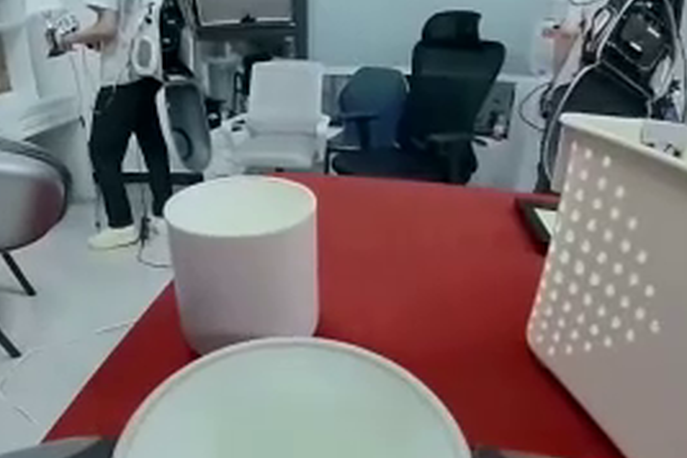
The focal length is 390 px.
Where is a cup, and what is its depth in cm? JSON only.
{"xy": [238, 235], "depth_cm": 17.2}
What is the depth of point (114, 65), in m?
1.666
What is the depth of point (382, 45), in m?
2.355
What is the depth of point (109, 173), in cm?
189.3
